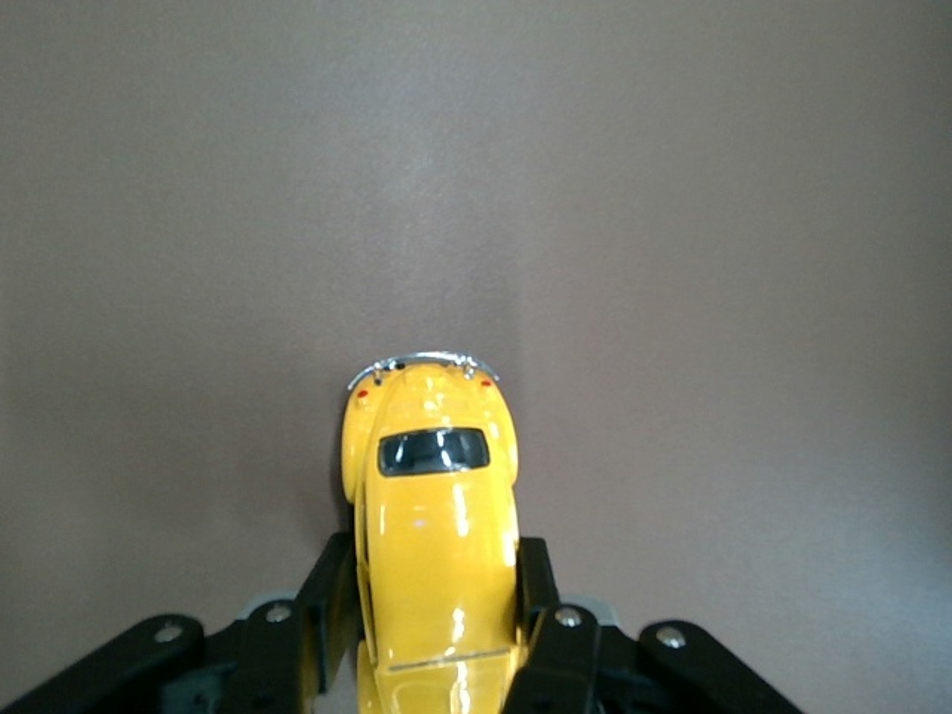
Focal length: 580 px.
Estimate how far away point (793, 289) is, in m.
0.204
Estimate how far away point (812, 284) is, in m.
0.206
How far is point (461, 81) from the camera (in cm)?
17.4
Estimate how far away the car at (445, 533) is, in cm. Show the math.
True span ≈ 3.9 cm
Edge pixels: (356, 537), (518, 530)
Span in the image = sqrt((518 - 356)^2 + (537 - 530)^2) = 162 px
Distance = focal length * true span / span in the image = 580 * 3.9 / 162 = 14.0 cm
